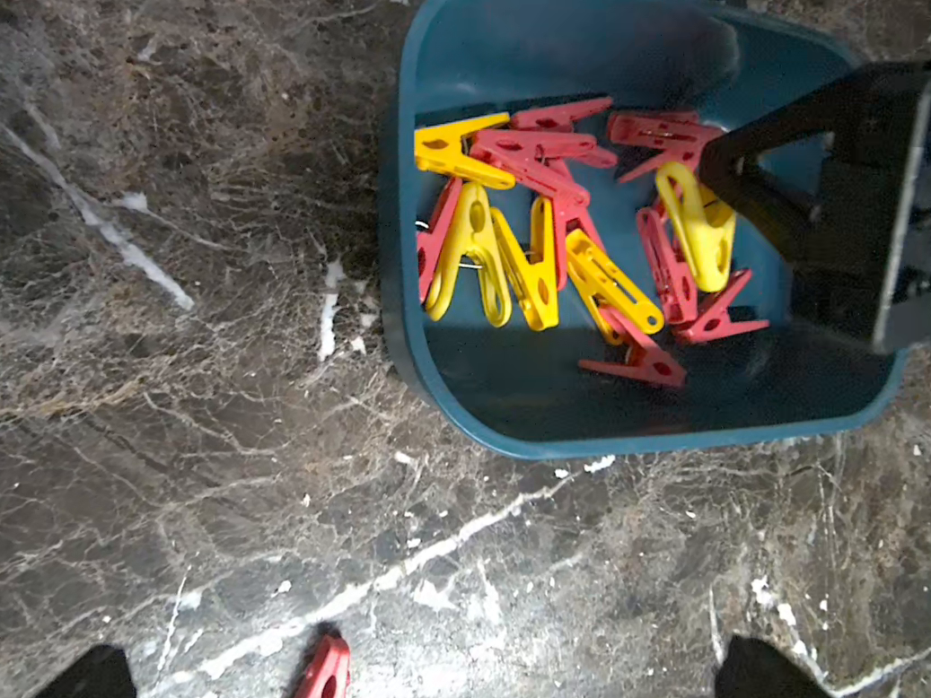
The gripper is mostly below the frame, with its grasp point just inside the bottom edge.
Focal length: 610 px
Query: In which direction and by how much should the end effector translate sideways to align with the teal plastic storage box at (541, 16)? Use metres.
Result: Probably 0.049 metres to the right.
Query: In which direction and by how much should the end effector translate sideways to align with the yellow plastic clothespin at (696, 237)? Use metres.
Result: Probably 0.113 metres to the right.
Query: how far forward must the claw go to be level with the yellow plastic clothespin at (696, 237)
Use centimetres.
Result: 17.1 centimetres ahead.
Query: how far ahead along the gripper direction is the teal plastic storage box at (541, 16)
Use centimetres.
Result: Looks like 20.2 centimetres.
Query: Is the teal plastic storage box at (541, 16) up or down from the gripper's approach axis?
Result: Move up.
